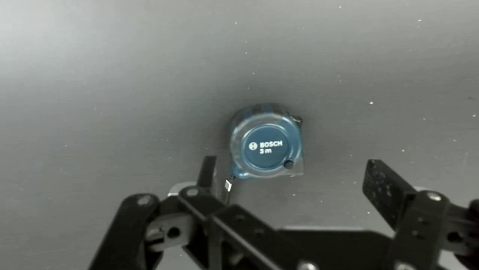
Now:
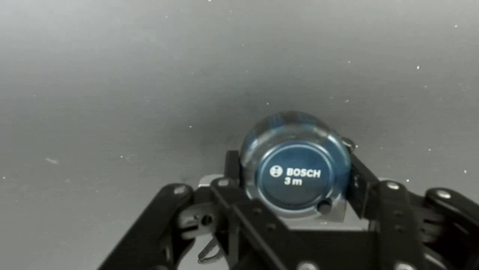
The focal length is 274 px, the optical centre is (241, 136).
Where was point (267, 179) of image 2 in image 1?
moved
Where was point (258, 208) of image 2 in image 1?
on the gripper
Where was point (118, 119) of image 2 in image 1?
hidden
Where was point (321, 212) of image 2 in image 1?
moved
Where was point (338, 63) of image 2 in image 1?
[344, 157]
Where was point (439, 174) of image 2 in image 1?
hidden
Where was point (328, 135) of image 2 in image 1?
moved
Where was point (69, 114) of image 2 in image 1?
hidden
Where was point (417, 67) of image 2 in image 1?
[403, 150]
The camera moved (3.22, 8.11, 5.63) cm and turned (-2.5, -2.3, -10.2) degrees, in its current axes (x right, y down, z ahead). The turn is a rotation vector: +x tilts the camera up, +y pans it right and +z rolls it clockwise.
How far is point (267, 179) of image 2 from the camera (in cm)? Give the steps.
Match in image 1: it moved, so can't triangulate
Depth ≈ 14.8 cm
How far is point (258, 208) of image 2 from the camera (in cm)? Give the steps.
Match in image 1: it moves with the camera, so can't triangulate
Depth ≈ 9.7 cm
